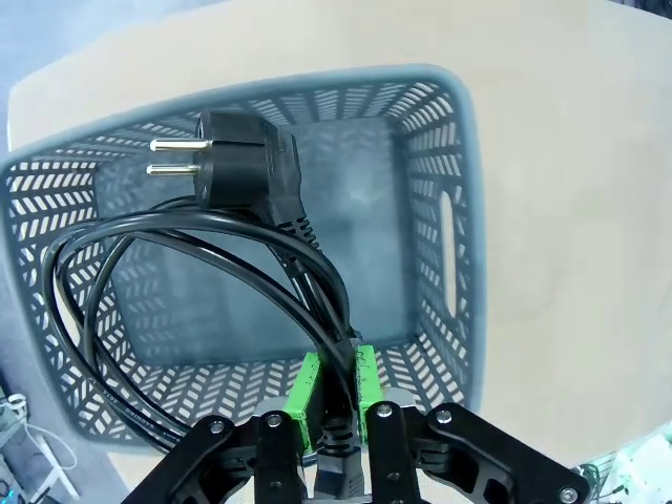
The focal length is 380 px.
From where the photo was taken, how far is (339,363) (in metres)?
0.136

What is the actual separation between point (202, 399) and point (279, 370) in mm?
74

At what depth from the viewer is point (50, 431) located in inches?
61.10

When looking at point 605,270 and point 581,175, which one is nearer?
point 581,175

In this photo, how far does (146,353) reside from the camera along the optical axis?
34.2cm

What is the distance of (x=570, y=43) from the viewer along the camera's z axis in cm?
27.5

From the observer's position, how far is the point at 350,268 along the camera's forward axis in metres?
0.324

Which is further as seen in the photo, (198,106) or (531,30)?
(531,30)

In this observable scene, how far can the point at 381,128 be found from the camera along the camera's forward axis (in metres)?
0.293

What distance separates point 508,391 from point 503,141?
0.848 feet

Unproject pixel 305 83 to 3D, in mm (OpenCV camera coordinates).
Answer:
(-15, -85, 174)

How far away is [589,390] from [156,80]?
0.572 metres

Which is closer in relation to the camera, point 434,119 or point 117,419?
point 434,119

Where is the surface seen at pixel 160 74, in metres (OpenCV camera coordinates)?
(-0.153, -0.160, 0.281)

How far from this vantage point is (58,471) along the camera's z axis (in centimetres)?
162.3

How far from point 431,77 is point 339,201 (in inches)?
5.90

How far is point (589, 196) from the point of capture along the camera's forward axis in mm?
314
